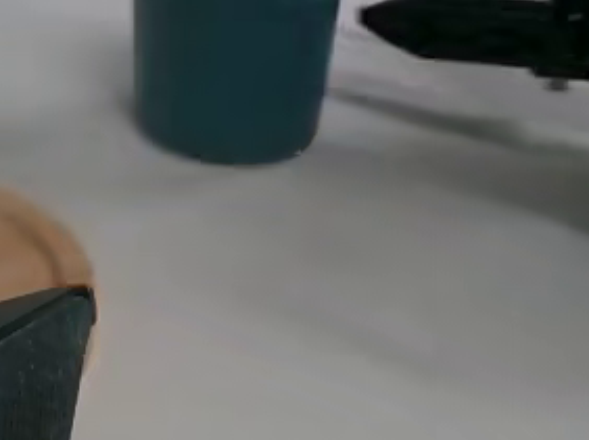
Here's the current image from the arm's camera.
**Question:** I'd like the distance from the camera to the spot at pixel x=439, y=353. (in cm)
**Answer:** 24.3 centimetres

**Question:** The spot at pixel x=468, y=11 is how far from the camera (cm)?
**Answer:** 34.1 centimetres

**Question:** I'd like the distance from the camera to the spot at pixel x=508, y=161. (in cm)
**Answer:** 35.6 centimetres

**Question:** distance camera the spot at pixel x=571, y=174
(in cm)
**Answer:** 35.3 centimetres

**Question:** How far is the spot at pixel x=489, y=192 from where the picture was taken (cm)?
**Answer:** 33.1 centimetres

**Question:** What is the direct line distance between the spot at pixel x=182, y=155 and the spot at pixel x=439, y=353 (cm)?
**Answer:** 13.4 centimetres

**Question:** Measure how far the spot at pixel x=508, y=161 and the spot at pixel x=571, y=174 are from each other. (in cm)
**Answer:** 2.7 centimetres

